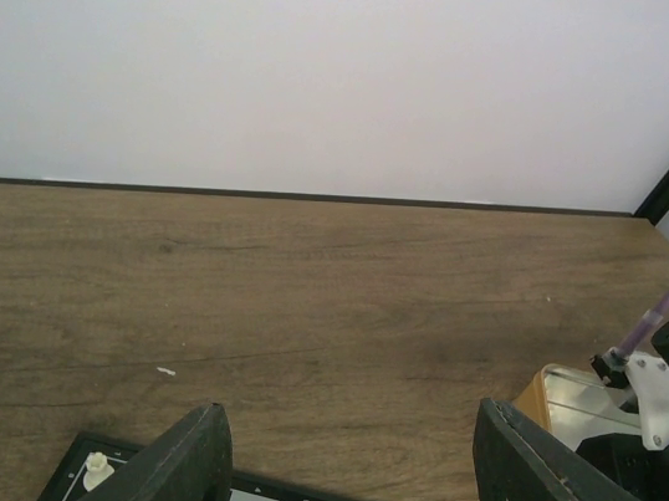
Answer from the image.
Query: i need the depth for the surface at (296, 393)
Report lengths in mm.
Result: 403 mm.
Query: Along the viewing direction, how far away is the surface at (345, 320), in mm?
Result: 473 mm.
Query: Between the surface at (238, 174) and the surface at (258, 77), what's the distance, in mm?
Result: 127 mm.
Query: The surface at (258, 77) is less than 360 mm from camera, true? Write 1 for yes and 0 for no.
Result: 0
